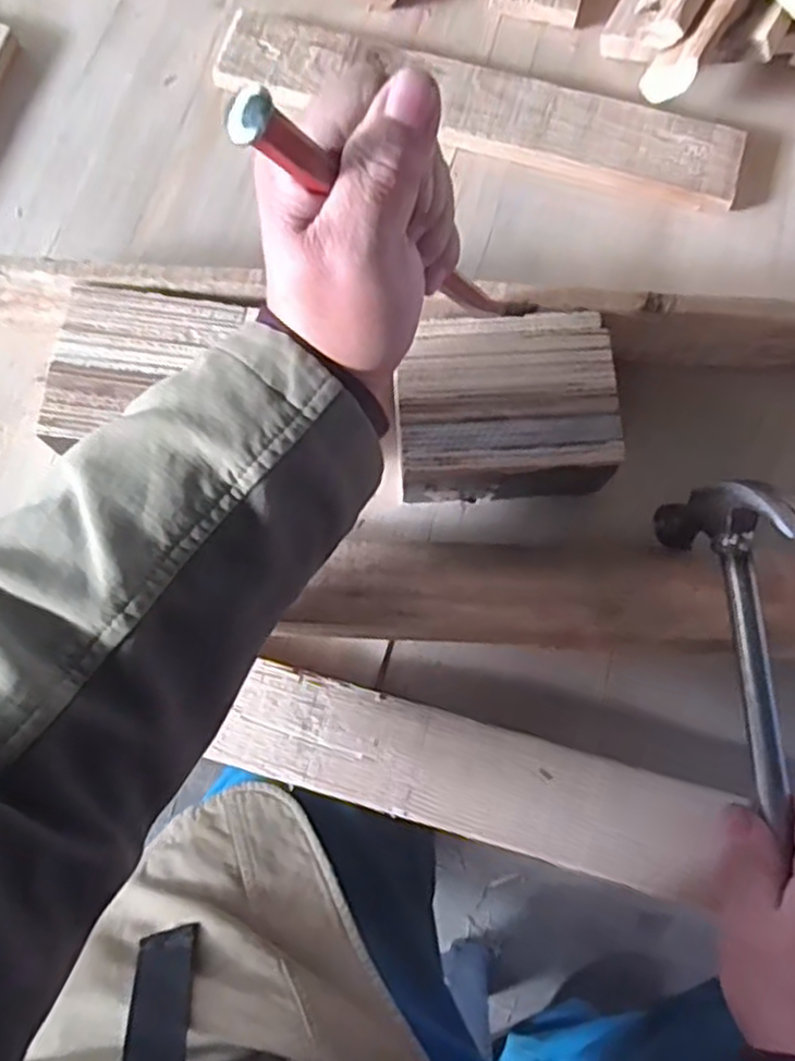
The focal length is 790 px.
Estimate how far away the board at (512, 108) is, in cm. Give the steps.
Edges: (219, 48), (738, 176)
Actual size ≈ 36.6 cm
Size in the image = sqrt((738 - 219)^2 + (176 - 48)^2) = 535 px
Distance = focal length * actual size / size in the image = 790 * 36.6 / 535 = 54.0 cm
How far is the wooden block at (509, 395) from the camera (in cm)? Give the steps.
Edges: (396, 407), (618, 407)
Actual size ≈ 12.8 cm
Size in the image = 618 - 396 = 222 px
Distance = focal length * actual size / size in the image = 790 * 12.8 / 222 = 45.5 cm
